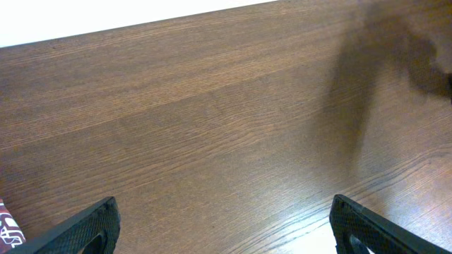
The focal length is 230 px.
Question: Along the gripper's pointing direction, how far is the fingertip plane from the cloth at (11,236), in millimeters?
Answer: 104

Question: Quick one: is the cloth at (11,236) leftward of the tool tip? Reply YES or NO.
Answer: YES

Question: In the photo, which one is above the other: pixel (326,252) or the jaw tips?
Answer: the jaw tips

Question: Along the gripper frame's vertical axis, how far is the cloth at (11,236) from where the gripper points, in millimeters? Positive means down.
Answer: 150

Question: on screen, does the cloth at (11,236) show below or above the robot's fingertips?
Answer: below

